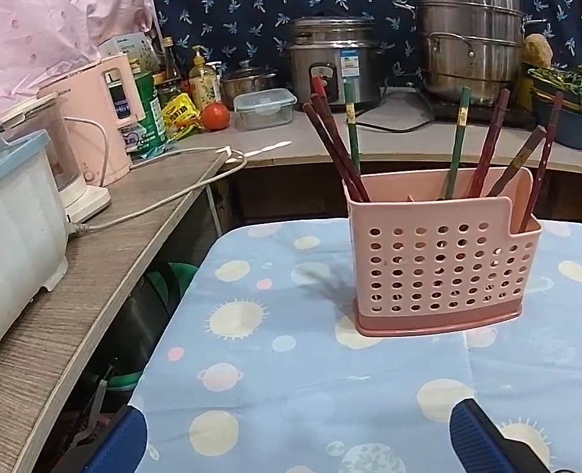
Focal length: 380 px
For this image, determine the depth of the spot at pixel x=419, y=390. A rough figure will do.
It's about 29 cm away.

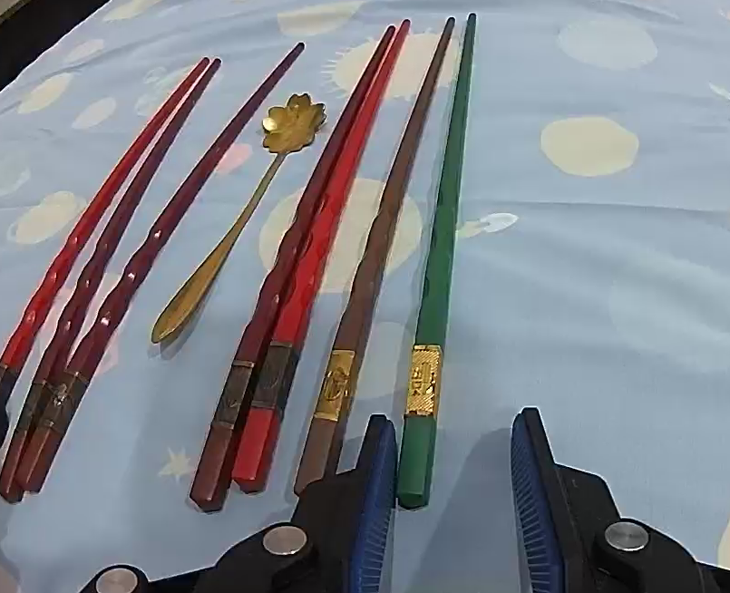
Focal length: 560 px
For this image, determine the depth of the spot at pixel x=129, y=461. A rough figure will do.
It's about 14 cm away.

